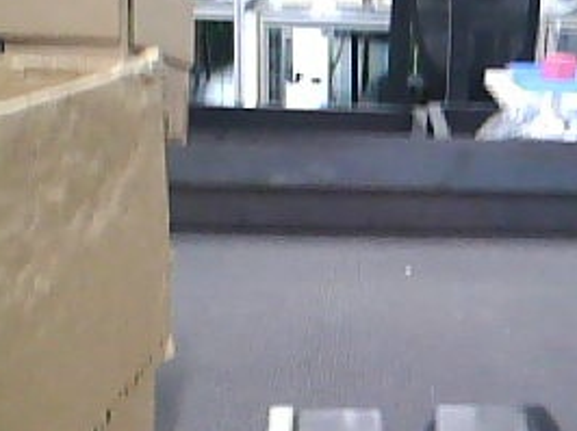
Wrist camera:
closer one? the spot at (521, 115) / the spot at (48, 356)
The spot at (48, 356), I think.
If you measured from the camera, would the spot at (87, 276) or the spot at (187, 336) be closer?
That's the spot at (87, 276).
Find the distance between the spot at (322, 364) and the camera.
Looks like 0.663 m.
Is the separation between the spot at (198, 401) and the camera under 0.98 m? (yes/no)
Yes
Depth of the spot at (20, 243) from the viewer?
It's 0.356 m away.
